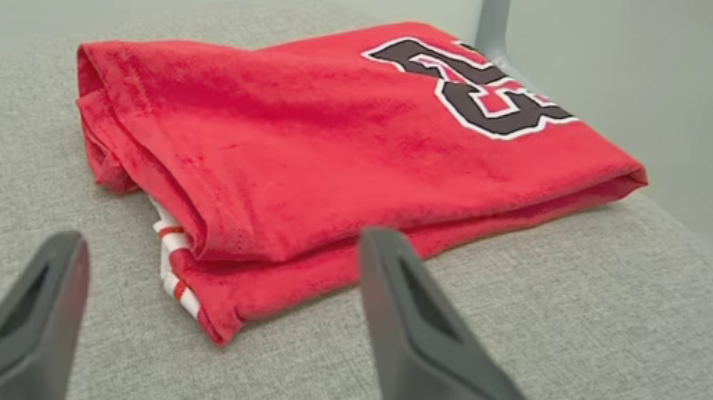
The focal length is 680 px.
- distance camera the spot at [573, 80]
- Roughly 136.7 centimeters.
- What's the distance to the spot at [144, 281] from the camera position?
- Looks like 25.2 centimeters.
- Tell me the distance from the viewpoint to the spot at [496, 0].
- 106.6 centimeters, roughly.
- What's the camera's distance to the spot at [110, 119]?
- 30.5 centimeters.
